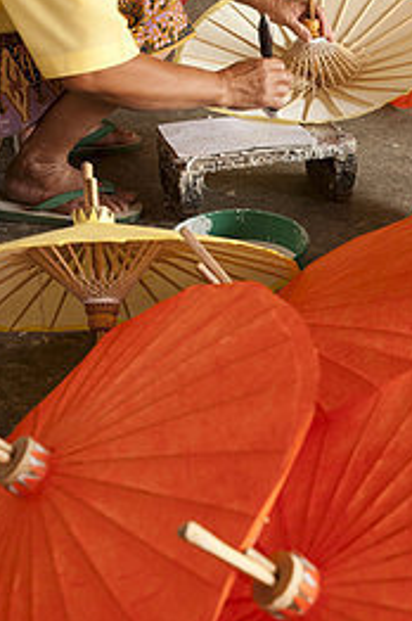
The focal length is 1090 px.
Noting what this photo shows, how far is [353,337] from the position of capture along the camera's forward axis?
130cm

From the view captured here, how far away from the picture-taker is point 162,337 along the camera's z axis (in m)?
1.20

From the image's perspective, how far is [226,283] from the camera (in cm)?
128

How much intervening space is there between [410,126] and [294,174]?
41cm

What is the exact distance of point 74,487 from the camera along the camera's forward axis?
1.09 meters

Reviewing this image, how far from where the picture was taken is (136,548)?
100 cm

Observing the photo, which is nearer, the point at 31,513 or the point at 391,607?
the point at 391,607

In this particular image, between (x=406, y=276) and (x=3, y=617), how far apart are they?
621mm

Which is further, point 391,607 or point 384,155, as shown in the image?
point 384,155

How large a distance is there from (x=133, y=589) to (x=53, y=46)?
134 centimetres

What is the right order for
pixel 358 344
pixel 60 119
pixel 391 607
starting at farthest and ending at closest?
pixel 60 119 → pixel 358 344 → pixel 391 607

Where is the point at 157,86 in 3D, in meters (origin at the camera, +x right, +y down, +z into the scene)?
(-0.09, -0.42, 2.11)

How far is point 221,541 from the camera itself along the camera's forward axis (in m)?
0.91

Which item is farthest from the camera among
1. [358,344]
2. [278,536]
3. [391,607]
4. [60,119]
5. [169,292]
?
[60,119]

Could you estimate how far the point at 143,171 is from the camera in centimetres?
291

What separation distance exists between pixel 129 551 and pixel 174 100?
1288 mm

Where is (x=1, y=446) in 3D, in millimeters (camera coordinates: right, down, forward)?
(-200, 134, 1093)

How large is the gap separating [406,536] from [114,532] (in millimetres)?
275

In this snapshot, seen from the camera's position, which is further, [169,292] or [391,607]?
[169,292]

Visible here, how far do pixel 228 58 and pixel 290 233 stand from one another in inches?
17.9

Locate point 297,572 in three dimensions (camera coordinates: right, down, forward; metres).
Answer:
(0.08, 0.22, 0.91)

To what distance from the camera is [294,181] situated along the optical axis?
279 cm

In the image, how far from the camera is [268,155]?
2.50m
